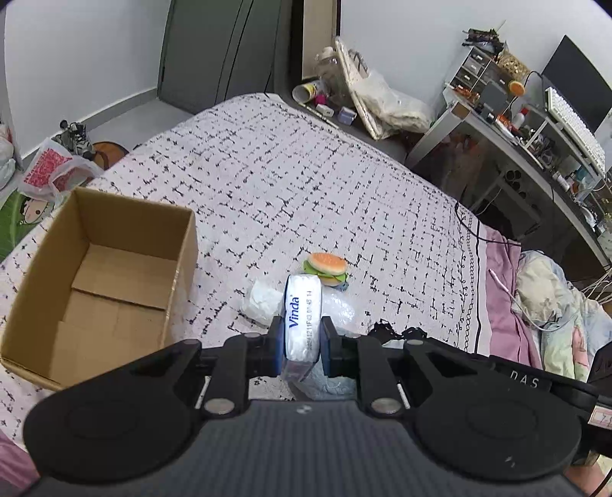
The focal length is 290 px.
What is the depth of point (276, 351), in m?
0.102
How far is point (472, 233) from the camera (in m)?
0.602
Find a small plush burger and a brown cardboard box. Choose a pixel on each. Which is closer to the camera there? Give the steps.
Small plush burger: pixel (328, 266), depth ≈ 32.6 cm
Brown cardboard box: pixel (103, 294), depth ≈ 26.6 cm
Comparison: 26.6 < 32.6
Closer: brown cardboard box
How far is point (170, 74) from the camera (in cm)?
124.2
